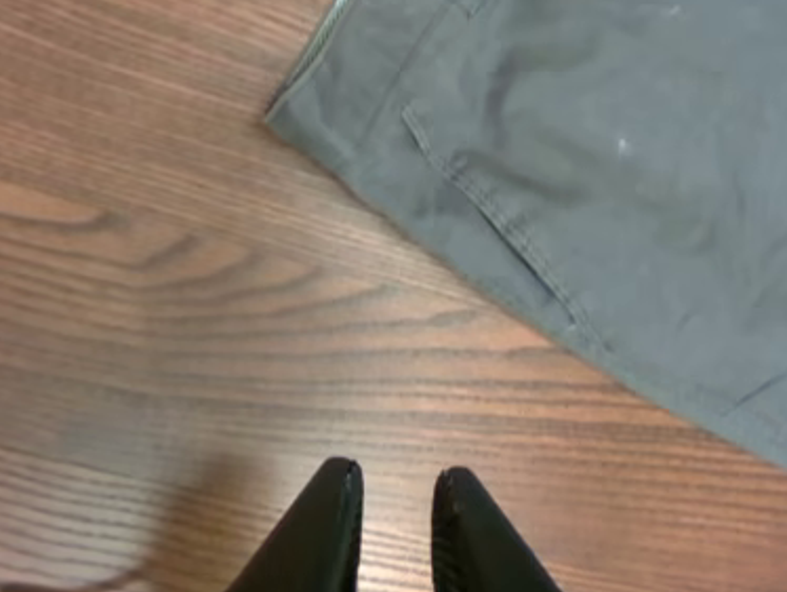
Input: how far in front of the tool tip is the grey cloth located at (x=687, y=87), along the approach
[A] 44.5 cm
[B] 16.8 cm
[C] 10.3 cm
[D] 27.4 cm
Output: D
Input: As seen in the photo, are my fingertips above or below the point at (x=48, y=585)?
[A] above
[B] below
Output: A
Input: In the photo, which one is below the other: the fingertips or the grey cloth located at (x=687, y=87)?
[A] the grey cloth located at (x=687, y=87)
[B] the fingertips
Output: B
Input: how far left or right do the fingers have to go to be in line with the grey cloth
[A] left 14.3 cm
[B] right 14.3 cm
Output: B
